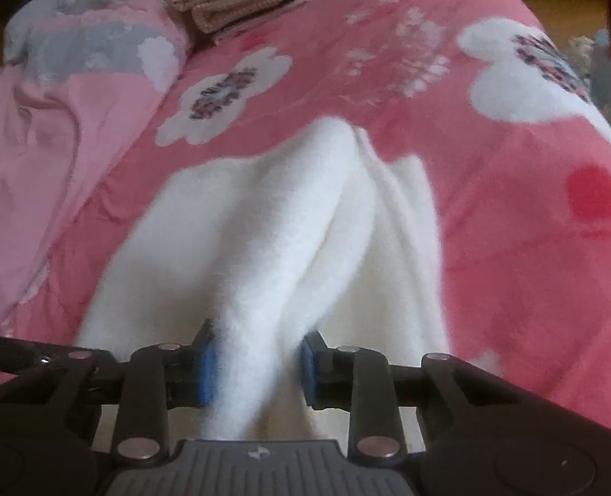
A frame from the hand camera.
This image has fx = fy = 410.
<question>Depth comparison between pixel 505,229 and pixel 89,213: which is farther?</question>
<answer>Pixel 89,213.</answer>
<question>Depth comparison between pixel 485,317 and the pink flowered blanket at 511,183: which is farther?</question>
<answer>The pink flowered blanket at 511,183.</answer>
<question>Depth comparison between pixel 514,224 and pixel 430,17: which is farther?</question>
<answer>Pixel 430,17.</answer>
<question>Please compute the straight-line distance between pixel 485,317 and the pink flowered blanket at 511,183. Report lengths in mm. A rough figure will do.</question>
<answer>Approx. 90mm.</answer>
<question>Distance between pixel 122,204 and pixel 89,213 please
Report lengths in mm. A rough figure will do.</question>
<answer>Approx. 95mm.</answer>
<question>How far away from the viewer does pixel 31,242 sit, in mm? A rough figure will do.</question>
<answer>Approx. 540mm.</answer>
